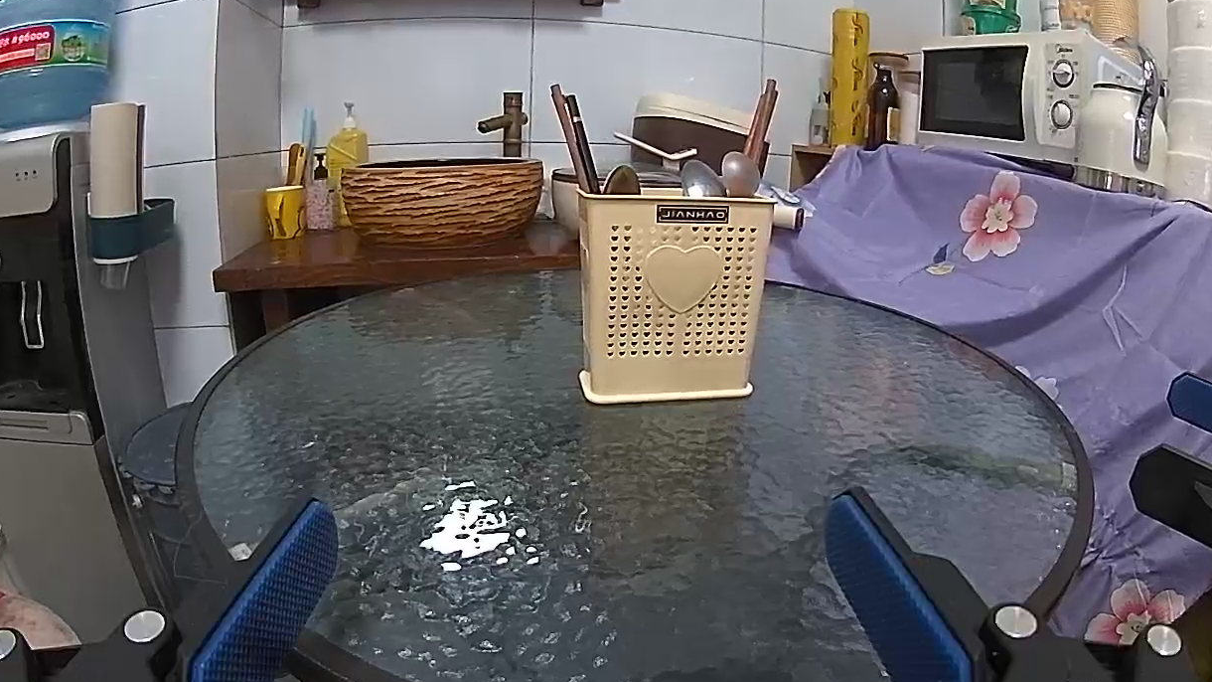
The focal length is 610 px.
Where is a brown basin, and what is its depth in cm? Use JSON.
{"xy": [441, 200], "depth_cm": 97.1}
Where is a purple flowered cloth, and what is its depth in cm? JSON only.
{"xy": [1081, 288], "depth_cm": 63.9}
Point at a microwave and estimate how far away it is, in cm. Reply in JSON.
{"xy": [1022, 89], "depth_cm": 83.6}
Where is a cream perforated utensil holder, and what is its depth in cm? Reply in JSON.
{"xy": [670, 296], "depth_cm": 43.9}
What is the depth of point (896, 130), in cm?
120.6
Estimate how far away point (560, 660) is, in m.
0.221
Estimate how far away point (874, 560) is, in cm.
8.7
